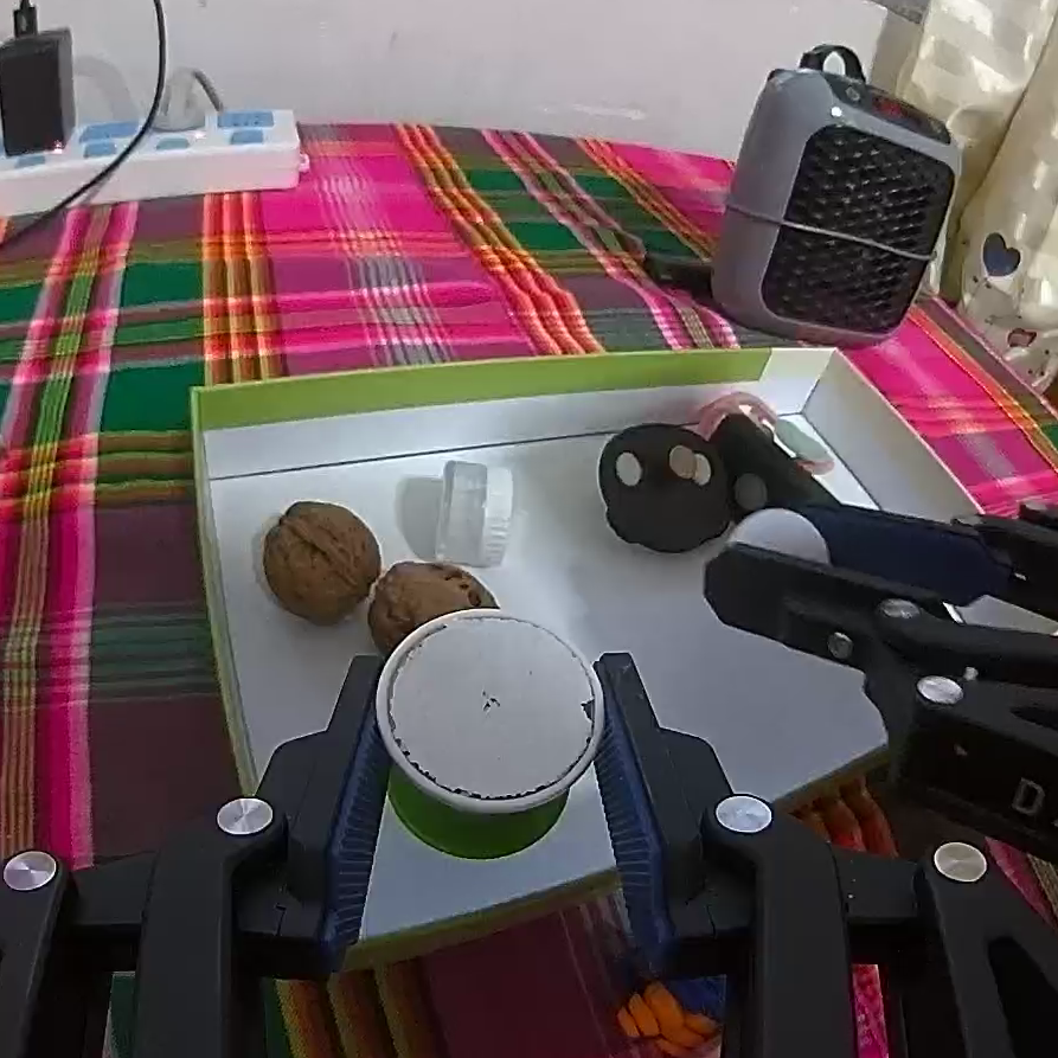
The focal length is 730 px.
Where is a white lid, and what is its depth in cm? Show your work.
Pixel: (488, 713)
Edges: (378, 710), (602, 710)
Size in the image = 602 - 378 = 224 px
Physical size ≈ 3.3 cm
Distance from the camera = focal length * physical size / size in the image = 730 * 3.3 / 224 = 10.8 cm
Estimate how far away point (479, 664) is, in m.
0.11
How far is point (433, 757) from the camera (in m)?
0.10
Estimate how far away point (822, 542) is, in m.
0.15
